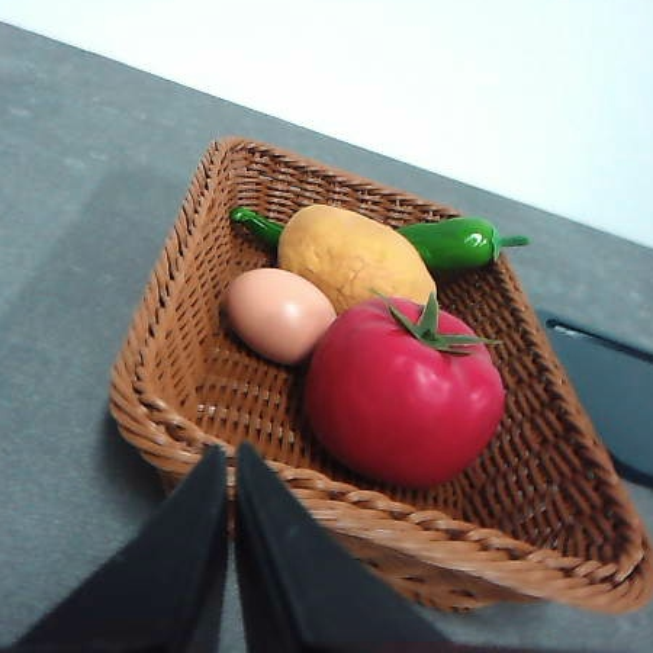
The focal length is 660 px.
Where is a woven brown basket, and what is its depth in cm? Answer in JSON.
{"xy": [537, 521], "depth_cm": 26.2}
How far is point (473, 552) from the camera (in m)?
0.201
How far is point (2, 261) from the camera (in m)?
0.346
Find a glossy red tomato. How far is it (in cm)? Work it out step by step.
Position in the image: (405, 412)
Edge pixels: (316, 345), (484, 447)
Size in the image = √((484 - 316)² + (447 - 345)²) = 197 px
Actual size ≈ 7.6 cm
Depth = focal length × actual size / size in the image = 660 × 7.6 / 197 = 25.5 cm
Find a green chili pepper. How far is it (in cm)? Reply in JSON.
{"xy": [457, 243], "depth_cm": 39.2}
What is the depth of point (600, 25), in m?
0.644
